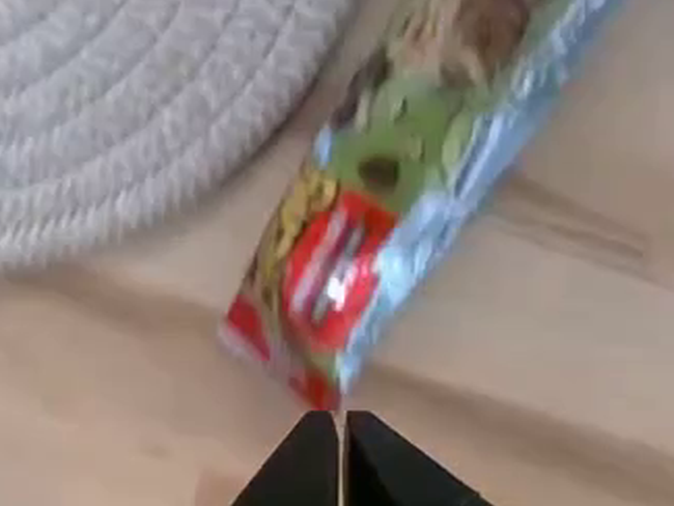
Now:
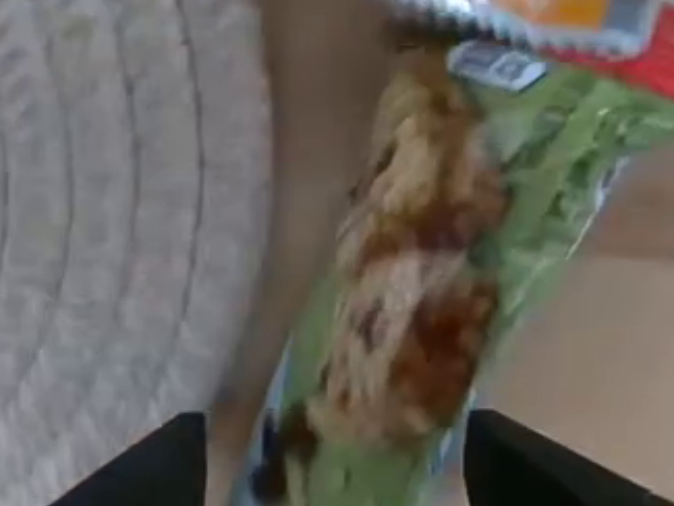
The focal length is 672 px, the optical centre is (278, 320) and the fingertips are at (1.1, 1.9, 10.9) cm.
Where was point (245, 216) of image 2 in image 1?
out of view
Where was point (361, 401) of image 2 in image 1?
[431, 35]
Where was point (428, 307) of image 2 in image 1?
out of view
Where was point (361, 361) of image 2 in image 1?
[439, 2]
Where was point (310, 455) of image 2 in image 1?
[380, 80]
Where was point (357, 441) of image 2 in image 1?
[419, 73]
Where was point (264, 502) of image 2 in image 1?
[336, 126]
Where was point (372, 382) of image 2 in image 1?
[443, 18]
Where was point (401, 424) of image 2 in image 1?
[456, 63]
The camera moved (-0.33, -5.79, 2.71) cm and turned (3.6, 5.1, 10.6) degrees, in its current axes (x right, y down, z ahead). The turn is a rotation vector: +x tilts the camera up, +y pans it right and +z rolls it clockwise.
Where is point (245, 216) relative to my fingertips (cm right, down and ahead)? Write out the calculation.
Match in image 1: out of view, so can't triangulate
Estimated depth ≈ 10.6 cm
Right of the camera = (x - centre x) · depth / focal length = (245 - 278) · 10.6 / 672 = -0.5 cm
Down from the camera = (y - centre y) · depth / focal length = (216 - 320) · 10.6 / 672 = -1.6 cm
Offset = (right, down, depth) - fingertips = (-0.5, -1.6, 10.6) - (1.1, 1.9, 10.9) = (-1.6, -3.5, -0.3) cm
Between the fingers? no
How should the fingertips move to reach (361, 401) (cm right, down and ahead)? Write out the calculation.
Match in image 1: (431, 35)
Lens distortion: small
Without the rotation = (431, 35) rotated by (-3.6, -5.1, -10.6) degrees = (318, 70)
Shift in y = 70 - 401 = -331 px
Pixels from centre = 70 - 320 = -250 px
Depth = (focal length · move down - pixels from centre · move ahead) / shift = (672 · (-5.79) - (-250) · 2.71) / (-331) = (-3890.88 - (-677.5)) / (-331) = -3213.38 / (-331) = 9.7 cm
Right of the camera = (x - centre x) · depth / focal length = (361 - 278) · 9.7 / 672 = 1.2 cm
Down from the camera = (y - centre y) · depth / focal length = (401 - 320) · 9.7 / 672 = 1.2 cm
Offset = (right, down, depth) - fingertips = (1.2, 1.2, 9.7) - (1.1, 1.9, 10.9) = (0.1, -0.7, -1.2) cm
Between the fingers? maybe
